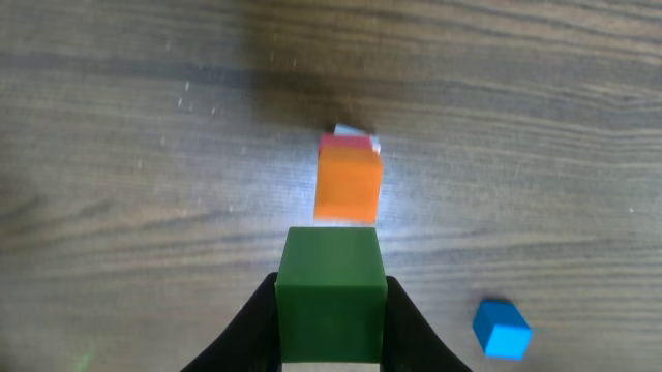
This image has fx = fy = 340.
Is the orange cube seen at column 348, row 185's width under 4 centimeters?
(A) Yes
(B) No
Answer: (A) Yes
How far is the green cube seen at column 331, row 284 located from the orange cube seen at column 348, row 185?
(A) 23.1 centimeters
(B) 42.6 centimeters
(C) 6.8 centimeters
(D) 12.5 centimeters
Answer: (C) 6.8 centimeters
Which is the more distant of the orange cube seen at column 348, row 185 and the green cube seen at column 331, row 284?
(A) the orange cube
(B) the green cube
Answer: (A) the orange cube
